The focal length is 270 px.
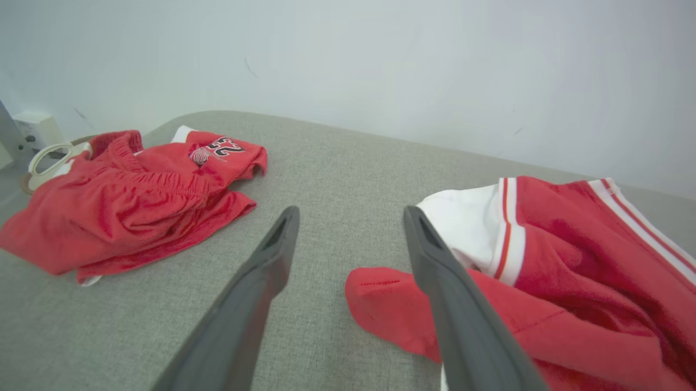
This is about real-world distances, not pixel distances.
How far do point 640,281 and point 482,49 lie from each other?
0.415 m

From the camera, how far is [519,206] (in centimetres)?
23.2

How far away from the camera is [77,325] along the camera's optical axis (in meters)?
0.152

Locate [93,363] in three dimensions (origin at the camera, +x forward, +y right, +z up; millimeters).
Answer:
(139, -141, -99)

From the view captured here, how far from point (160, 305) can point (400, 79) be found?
0.477 meters

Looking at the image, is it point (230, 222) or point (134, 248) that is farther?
point (230, 222)

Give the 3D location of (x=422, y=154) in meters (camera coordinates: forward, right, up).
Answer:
(0.376, 0.107, 0.045)

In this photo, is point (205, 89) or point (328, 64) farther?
point (205, 89)

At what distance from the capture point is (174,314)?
163mm

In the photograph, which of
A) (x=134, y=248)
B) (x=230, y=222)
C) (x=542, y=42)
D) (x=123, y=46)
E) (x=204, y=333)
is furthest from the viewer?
(x=123, y=46)

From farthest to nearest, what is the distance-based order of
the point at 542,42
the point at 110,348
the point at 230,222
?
the point at 542,42 > the point at 230,222 > the point at 110,348

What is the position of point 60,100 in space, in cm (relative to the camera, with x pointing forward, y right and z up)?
(61.4, -70.1, 21.0)

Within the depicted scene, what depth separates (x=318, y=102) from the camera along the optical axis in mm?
537

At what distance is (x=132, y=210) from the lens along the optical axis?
16.2 cm

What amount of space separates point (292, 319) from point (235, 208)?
10.4 cm

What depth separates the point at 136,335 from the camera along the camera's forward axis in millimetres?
152

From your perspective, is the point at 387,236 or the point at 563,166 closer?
the point at 387,236

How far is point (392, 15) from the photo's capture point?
1.414 feet

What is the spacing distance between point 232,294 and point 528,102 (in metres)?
0.590

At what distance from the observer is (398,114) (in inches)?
20.88

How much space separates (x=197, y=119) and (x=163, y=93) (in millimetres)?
278

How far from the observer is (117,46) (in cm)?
51.6

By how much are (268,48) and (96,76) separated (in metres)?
0.415
